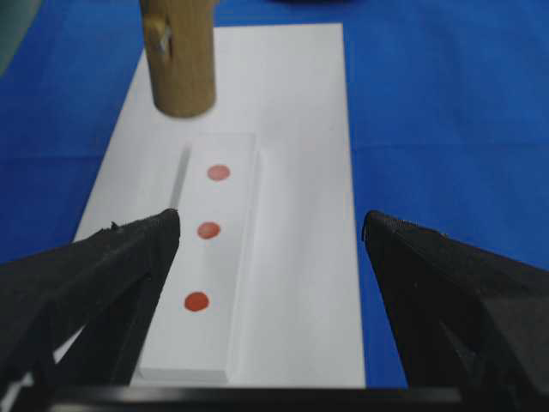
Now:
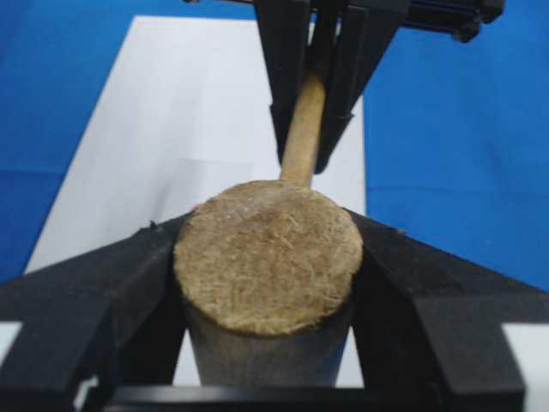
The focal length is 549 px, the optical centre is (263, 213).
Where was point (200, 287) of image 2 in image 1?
moved
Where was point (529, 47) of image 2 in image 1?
[485, 22]
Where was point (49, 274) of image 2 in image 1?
on the gripper
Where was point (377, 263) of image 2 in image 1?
on the gripper
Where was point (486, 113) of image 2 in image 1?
[448, 76]
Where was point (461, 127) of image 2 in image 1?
[427, 88]
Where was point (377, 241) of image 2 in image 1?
on the gripper
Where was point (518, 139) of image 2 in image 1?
[474, 95]
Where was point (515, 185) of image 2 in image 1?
[472, 130]
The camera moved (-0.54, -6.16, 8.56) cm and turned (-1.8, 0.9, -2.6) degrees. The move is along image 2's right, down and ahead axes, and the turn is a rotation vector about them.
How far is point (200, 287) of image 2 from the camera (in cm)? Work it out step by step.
Same point in image 1: it moved, so can't triangulate
Depth by eye ≈ 11.0 cm
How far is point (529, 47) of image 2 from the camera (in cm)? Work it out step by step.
Same point in image 1: (485, 22)
Lens distortion: small
With the camera's turn undone = (485, 22) rotated by (1.8, -0.9, 2.6) degrees = (486, 14)
Disparity in x = 486 − 529 = -43 px
Pixels from centre = 486 − 263 = 223 px
Depth = (focal length × move right − pixels from centre × move ahead) / disparity = (549 × (-0.54) − 223 × 8.56) / (-43) = (-296.46 − 1908.88) / (-43) = -2205.34 / (-43) = 51.3 cm
